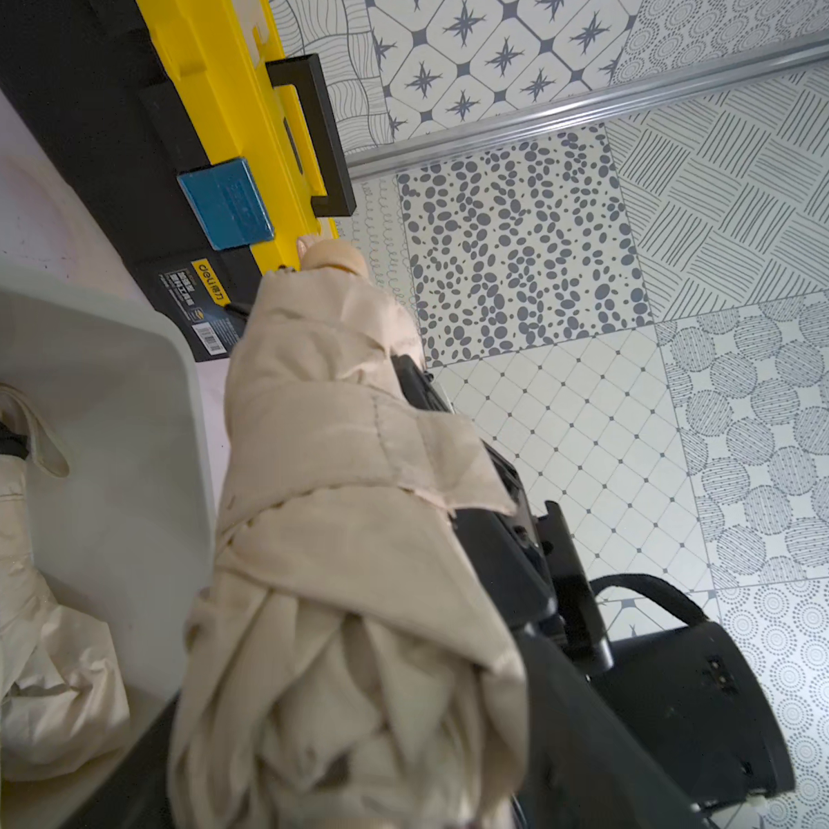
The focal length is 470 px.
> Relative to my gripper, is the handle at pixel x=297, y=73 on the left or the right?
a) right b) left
b) left
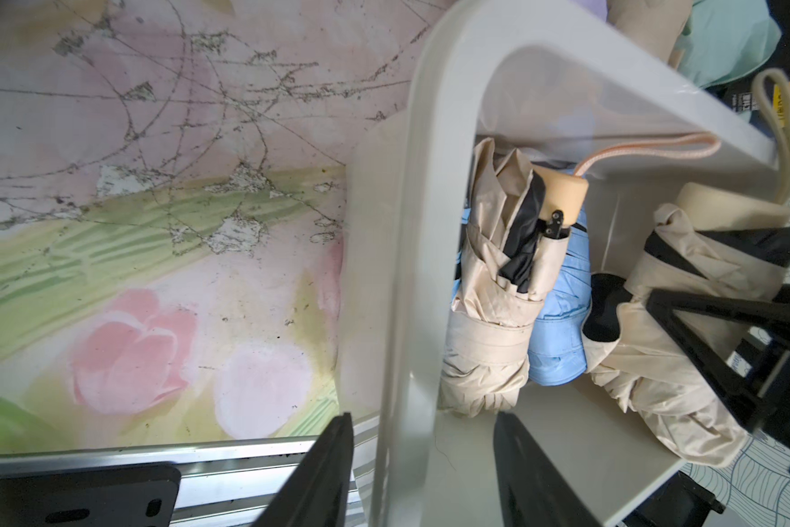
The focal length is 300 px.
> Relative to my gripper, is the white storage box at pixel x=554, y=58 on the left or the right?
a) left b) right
b) right
